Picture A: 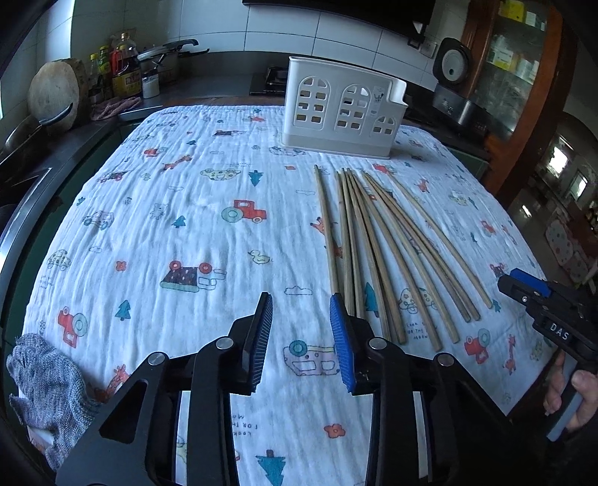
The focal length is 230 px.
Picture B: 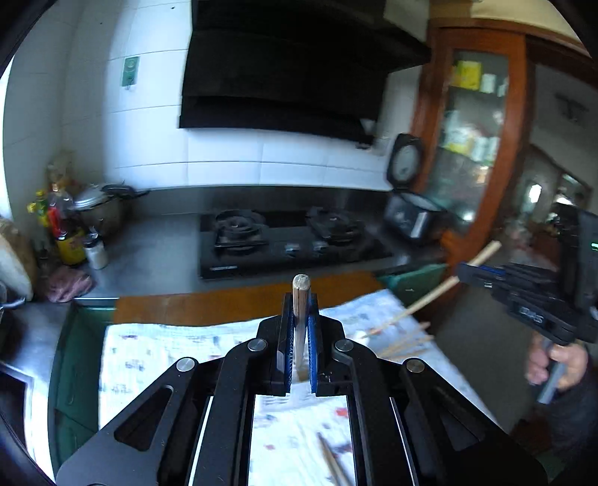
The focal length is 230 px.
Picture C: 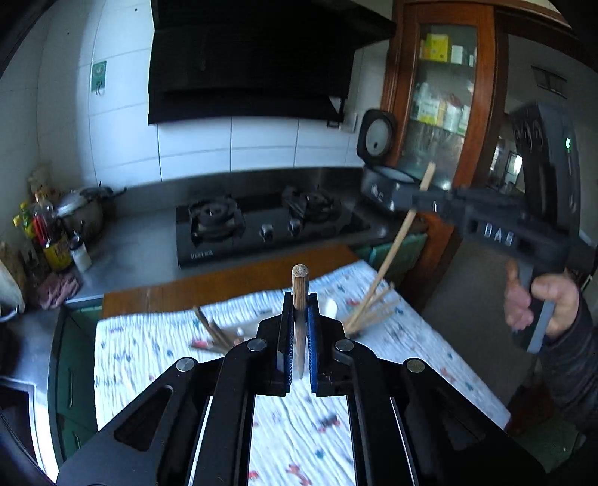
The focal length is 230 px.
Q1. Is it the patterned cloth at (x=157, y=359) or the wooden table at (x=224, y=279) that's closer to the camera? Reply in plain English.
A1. The patterned cloth is nearer.

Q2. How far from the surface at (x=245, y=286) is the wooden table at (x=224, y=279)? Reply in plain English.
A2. Best guess: 65 mm.

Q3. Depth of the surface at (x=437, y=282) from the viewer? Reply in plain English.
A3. It's 1270 mm away.

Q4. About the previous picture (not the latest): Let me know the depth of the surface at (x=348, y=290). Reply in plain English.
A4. Depth: 660 mm.

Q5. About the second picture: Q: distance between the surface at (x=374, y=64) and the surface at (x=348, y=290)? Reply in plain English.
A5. 959 mm or so.

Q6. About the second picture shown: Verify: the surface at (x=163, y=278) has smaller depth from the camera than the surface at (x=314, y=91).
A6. Yes.

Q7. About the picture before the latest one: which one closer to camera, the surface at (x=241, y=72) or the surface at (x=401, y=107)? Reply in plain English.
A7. The surface at (x=241, y=72) sits closer.

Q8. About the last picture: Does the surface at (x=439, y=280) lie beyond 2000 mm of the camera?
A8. No.

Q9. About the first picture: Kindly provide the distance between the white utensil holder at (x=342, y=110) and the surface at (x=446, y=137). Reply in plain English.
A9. It's about 705 mm.

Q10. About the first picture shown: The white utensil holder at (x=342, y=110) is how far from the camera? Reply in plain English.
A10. About 294 mm.

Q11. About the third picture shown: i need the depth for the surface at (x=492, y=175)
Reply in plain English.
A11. I'd estimate 906 mm.

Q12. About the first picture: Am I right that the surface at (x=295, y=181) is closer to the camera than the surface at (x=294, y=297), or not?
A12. No.

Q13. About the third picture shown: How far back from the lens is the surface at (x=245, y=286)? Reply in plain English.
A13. About 574 mm.

